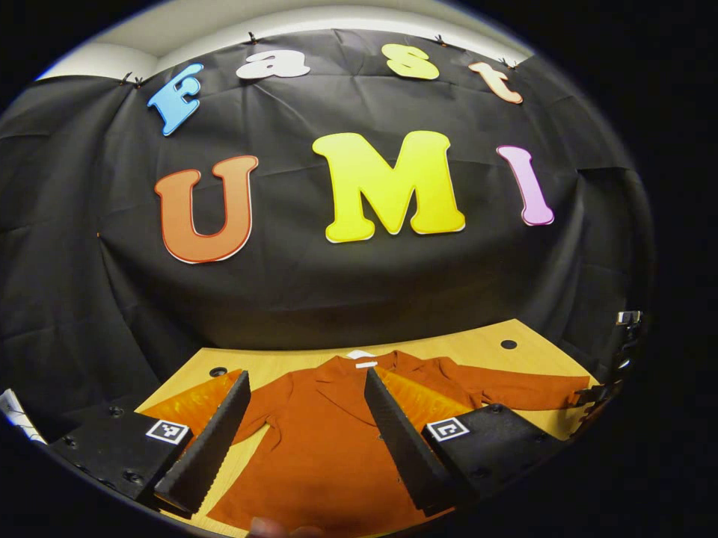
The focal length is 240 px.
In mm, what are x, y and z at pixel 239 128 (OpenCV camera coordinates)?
(-276, -411, 451)

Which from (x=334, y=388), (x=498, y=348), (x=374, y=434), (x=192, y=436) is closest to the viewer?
(x=192, y=436)

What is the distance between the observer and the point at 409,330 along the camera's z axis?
61.2cm

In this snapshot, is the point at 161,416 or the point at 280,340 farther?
the point at 280,340

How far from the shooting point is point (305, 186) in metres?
0.49

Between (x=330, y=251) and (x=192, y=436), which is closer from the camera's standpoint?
(x=192, y=436)

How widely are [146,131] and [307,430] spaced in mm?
1028

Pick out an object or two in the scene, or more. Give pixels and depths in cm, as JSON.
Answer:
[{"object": "rust-orange long-sleeved knit garment", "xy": [319, 449], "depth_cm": 27.0}]

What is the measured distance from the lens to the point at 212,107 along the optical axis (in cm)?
42.2

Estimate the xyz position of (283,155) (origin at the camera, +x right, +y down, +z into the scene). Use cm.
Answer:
(-15.9, -29.9, 47.4)

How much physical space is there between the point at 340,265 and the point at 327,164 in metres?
0.26

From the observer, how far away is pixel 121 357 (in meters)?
0.41

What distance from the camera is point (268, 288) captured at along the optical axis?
529 millimetres

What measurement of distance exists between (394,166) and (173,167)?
585 millimetres

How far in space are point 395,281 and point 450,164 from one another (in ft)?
1.12

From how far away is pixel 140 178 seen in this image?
43.4cm

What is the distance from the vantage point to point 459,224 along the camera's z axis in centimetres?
50.9

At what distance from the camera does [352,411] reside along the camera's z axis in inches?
14.41
